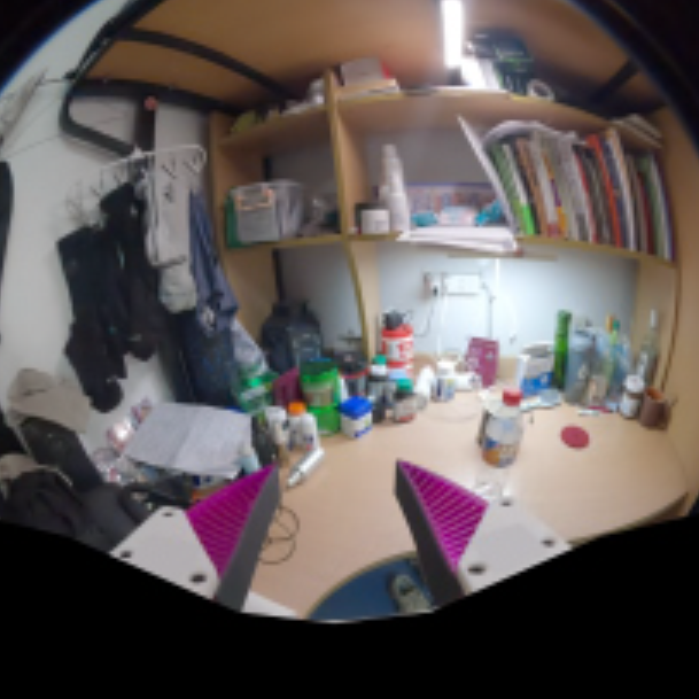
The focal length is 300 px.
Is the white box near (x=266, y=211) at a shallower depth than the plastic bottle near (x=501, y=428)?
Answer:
no
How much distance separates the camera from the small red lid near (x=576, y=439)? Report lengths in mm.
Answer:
582 mm
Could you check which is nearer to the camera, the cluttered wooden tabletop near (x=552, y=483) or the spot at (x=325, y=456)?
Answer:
the cluttered wooden tabletop near (x=552, y=483)
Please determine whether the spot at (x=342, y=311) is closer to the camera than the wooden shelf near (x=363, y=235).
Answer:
no
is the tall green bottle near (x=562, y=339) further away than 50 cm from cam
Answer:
yes
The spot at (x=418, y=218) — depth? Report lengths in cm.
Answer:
71.5 cm
